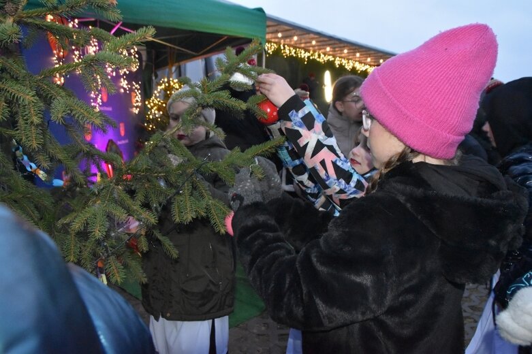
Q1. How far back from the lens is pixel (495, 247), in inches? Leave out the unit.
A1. 47.9

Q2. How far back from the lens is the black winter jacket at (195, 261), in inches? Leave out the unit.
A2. 81.4

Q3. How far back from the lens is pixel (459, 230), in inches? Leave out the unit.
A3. 47.2

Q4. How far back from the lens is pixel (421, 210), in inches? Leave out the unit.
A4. 47.6

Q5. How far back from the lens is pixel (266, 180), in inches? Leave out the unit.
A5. 58.8

